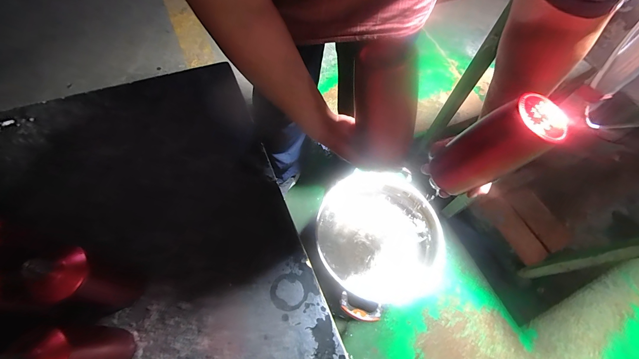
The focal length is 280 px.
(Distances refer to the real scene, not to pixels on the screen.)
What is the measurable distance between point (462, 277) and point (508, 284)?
5.37 inches

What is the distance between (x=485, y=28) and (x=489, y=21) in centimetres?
4.2

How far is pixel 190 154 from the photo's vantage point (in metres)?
0.700

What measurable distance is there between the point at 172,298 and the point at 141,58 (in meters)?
1.209

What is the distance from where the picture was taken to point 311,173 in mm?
1054

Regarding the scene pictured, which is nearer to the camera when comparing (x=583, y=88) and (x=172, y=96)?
(x=583, y=88)

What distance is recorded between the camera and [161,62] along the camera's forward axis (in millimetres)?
1249

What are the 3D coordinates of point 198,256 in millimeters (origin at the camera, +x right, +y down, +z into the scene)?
(-244, 156, 567)

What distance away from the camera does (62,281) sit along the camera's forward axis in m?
0.371

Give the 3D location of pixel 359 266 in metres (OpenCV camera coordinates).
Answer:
(0.104, 0.228, 0.737)

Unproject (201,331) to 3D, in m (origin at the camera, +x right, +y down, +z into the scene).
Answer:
(-0.214, 0.276, 0.508)

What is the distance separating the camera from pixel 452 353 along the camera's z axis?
0.802 metres

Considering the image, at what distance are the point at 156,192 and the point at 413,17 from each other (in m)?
0.640

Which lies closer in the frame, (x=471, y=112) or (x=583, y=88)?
(x=583, y=88)

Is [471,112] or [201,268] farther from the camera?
[471,112]

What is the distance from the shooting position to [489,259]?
902 mm

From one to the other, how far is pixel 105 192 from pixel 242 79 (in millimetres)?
432

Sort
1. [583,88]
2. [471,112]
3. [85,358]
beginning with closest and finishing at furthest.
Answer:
[85,358], [583,88], [471,112]

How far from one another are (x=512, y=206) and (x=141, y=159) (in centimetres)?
113.8

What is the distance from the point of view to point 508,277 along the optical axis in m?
0.875

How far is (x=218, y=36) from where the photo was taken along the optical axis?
0.313 meters

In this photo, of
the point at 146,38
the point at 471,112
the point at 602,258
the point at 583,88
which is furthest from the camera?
the point at 146,38

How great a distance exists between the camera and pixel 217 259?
1.859 ft
